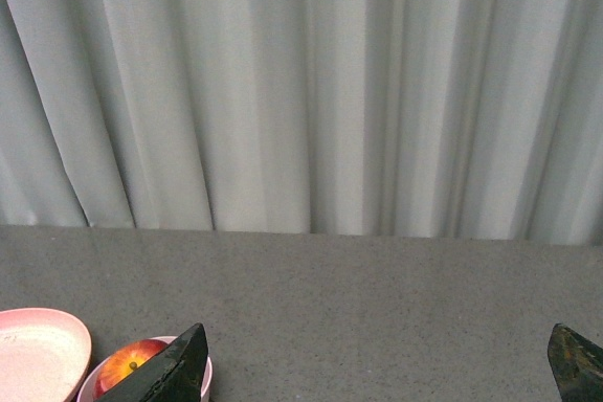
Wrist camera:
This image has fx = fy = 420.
Where do I need to move, side to side and up and down, to be pointing at the apple? Left by 0.203 meters, down by 0.223 meters
Measure the gap from the fingertips to the bowl at 91,379. 0.407 meters
Along the direction of approach, how far does the apple lie ahead of the tips? 0.210 meters
